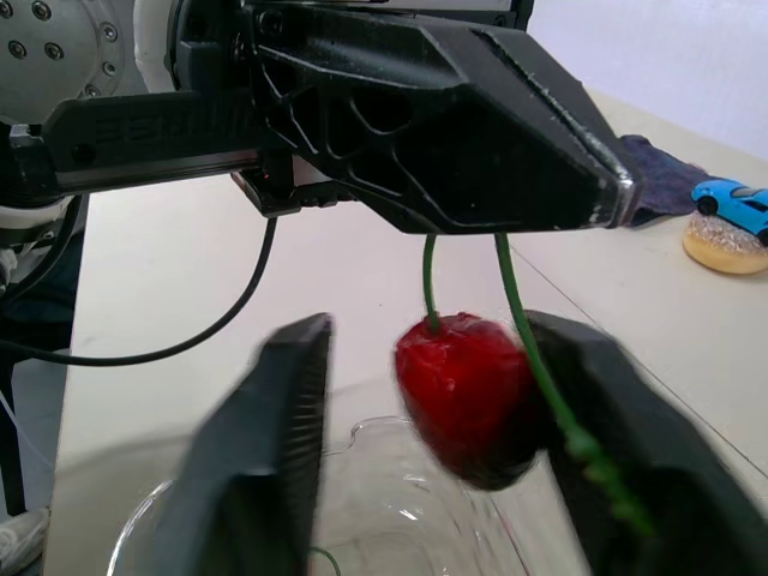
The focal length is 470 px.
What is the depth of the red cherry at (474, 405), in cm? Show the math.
Real span ≈ 2.9 cm
Edge pixels: (441, 318), (506, 486)
Span in the image = √((506 − 441)² + (486 − 318)²) = 180 px
Distance from the camera = focal length × real span ÷ span in the image = 470 × 2.9 ÷ 180 = 7.6 cm
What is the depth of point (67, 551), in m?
0.255
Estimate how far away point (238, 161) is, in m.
0.105
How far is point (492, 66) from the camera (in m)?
0.061
